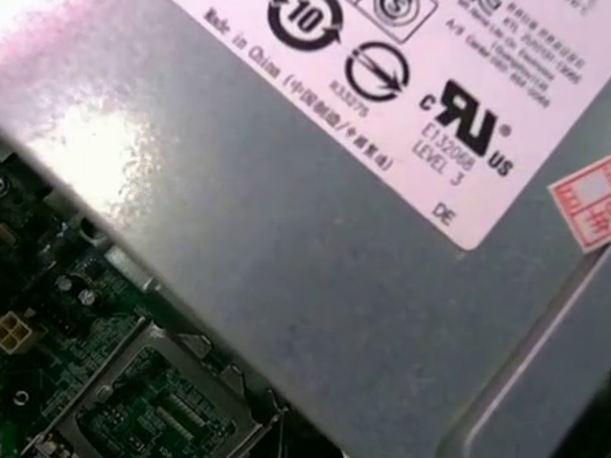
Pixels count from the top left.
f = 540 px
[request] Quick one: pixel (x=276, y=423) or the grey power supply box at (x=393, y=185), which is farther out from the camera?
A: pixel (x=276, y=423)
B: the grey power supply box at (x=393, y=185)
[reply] A
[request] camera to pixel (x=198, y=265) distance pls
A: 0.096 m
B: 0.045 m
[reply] B
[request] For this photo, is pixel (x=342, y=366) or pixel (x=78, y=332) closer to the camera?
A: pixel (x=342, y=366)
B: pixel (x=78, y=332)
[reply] A
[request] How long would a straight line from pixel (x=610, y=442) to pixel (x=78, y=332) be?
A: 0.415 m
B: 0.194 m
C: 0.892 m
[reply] B
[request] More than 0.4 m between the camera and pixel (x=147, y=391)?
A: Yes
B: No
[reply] B
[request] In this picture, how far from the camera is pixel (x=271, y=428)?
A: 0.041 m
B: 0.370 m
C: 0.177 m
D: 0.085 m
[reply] C
